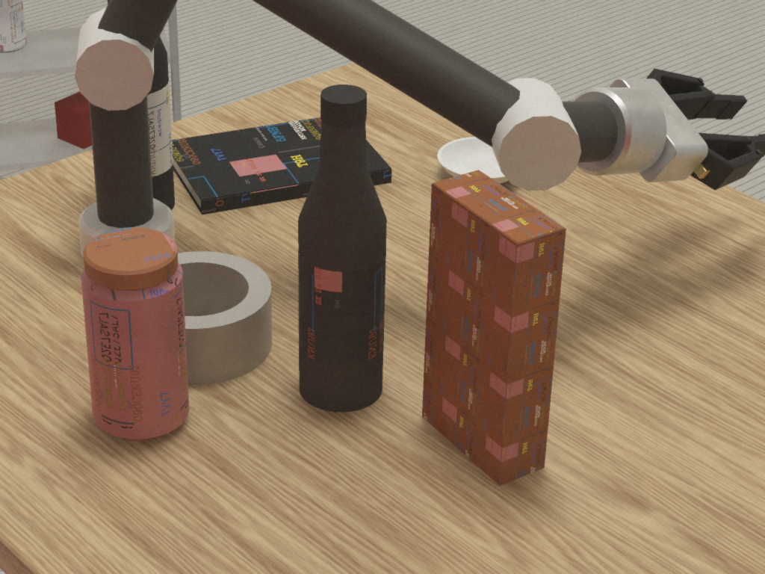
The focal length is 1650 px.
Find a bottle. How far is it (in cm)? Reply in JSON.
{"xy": [341, 264], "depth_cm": 109.6}
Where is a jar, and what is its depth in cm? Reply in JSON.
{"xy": [135, 333], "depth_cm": 107.2}
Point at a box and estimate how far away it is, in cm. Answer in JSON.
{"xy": [491, 323], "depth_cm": 104.4}
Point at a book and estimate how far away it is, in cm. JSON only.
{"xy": [257, 165], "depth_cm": 144.9}
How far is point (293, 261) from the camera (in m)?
1.335
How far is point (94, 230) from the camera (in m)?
1.301
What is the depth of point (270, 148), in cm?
147.8
